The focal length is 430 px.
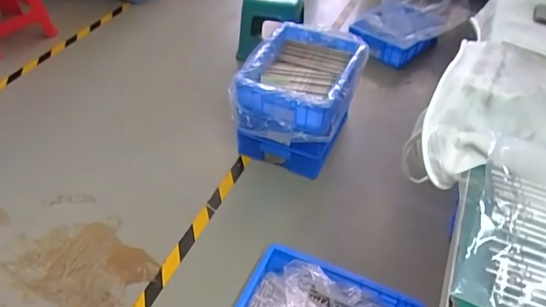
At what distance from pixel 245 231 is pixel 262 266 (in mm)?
553

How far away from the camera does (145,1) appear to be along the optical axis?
6.484ft

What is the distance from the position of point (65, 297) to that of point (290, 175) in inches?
29.54

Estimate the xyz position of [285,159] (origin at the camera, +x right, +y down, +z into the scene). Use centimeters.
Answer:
(4.2, 2.1, 137.0)

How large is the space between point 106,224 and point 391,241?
3.076ft

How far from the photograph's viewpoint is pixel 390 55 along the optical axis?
1690mm

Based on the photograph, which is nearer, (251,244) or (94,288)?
(94,288)

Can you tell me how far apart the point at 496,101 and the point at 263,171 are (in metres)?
1.052

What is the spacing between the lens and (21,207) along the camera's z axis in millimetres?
1267

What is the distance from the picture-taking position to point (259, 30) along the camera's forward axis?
5.891 ft

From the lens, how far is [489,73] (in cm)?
47.6

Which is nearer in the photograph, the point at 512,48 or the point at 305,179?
the point at 512,48

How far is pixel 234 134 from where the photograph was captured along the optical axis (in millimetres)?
1358

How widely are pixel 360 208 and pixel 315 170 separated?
231 millimetres

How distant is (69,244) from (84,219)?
9.0cm

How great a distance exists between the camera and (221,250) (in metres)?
1.628

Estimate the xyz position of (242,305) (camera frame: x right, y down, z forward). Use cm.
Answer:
(-7.2, 35.8, 99.9)

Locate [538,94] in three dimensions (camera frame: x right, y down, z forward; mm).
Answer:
(275, -61, 439)

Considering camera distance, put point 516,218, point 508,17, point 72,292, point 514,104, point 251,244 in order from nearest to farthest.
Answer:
point 516,218, point 514,104, point 508,17, point 72,292, point 251,244

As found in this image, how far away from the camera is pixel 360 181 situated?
1411 millimetres

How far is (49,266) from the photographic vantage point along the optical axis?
1125mm

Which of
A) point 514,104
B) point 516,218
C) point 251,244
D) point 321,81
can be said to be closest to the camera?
point 516,218

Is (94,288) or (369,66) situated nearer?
(94,288)
